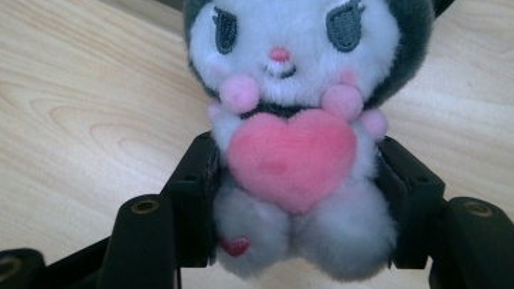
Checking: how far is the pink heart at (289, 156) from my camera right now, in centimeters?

~7 cm

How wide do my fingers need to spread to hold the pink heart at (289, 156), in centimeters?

~3 cm

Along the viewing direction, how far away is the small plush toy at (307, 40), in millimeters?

~66 mm

